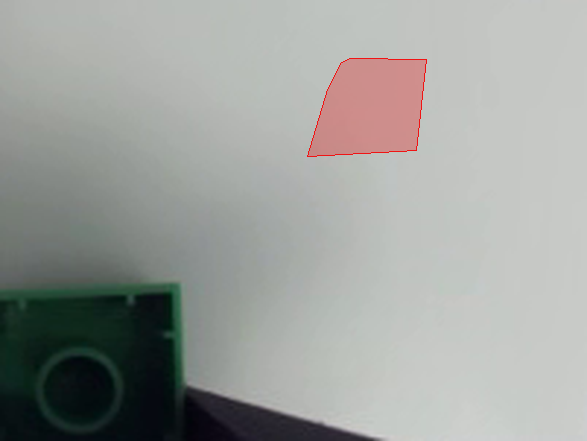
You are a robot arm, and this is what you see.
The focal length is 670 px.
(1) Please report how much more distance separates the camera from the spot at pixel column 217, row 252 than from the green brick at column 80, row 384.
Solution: 2.9 centimetres
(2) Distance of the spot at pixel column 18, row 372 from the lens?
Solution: 9.1 centimetres
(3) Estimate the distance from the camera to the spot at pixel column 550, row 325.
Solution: 14.4 centimetres
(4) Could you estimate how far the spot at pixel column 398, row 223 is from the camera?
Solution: 13.4 centimetres
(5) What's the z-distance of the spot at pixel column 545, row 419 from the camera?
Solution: 14.2 centimetres
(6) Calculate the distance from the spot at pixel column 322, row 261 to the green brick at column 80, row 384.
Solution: 5.4 centimetres
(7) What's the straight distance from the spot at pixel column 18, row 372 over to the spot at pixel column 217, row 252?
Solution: 4.4 centimetres
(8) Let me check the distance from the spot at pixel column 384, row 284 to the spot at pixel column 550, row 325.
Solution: 4.5 centimetres
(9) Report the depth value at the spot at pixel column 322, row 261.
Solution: 12.8 centimetres
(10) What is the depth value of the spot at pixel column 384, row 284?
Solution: 13.2 centimetres
